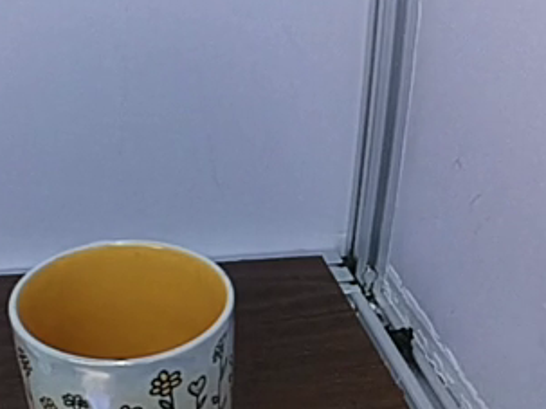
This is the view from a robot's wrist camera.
> Is the gap between the camera and pixel (x=260, y=193) smaller than 20 centimeters?
No
> How far away from the viewer does the flowered mug at pixel (x=128, y=388) sit? Use centimeters.
19.7 centimeters
> How far is pixel (x=273, y=290) from where the picture was taken? Use centimeters.
46.4 centimeters
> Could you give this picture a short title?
Floral mug in the corner
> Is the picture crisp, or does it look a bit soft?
It looks a bit soft and grainy, without much fine detail.
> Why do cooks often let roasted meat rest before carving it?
Resting helps the meat hold on to its juices when it is cut.
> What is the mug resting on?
A dark brown wooden surface
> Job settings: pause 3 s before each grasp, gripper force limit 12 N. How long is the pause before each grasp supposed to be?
The pause before each grasp is 3 s.
